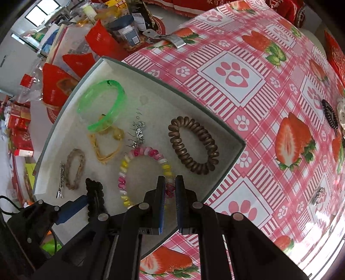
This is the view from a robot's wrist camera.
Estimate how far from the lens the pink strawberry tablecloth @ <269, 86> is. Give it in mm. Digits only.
129
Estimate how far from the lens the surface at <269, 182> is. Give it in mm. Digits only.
118
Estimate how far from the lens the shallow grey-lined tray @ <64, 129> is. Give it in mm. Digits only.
162
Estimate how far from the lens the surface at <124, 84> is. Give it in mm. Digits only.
155
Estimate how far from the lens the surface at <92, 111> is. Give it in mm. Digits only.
162
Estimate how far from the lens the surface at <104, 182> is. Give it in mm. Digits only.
148
